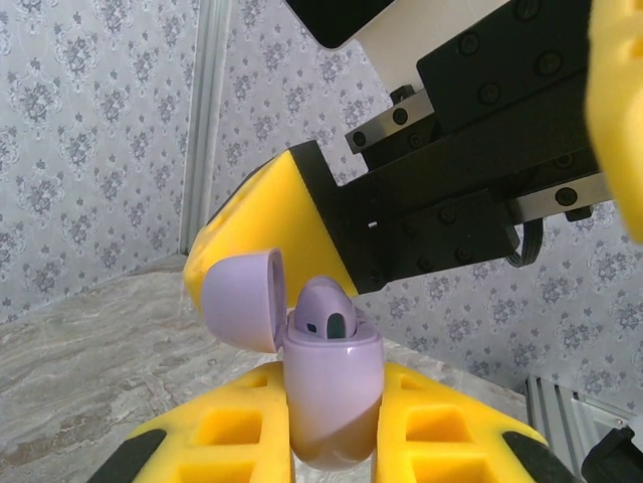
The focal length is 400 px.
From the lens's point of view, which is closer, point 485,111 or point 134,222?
point 485,111

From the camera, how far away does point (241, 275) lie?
75 millimetres

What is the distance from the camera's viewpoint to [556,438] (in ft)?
1.818

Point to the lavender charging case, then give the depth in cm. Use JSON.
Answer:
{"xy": [332, 404], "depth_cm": 7.0}

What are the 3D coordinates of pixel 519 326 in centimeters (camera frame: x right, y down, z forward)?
(33.4, 14.5, 67.7)

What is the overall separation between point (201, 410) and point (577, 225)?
2.222ft

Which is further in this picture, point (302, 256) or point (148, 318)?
point (148, 318)

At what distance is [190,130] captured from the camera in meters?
0.790

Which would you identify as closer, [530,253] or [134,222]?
[530,253]

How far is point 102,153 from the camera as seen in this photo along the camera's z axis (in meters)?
0.627

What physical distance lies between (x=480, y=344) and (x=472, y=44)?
692 mm

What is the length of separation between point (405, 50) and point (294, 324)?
10.4 centimetres

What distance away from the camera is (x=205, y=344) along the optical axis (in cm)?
58.7

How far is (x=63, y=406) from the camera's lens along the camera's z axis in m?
0.440

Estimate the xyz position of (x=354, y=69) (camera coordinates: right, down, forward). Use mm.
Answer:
(48, -295, 674)

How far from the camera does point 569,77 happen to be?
0.329 ft

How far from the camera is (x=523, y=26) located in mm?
100

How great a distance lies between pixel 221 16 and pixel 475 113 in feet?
2.488
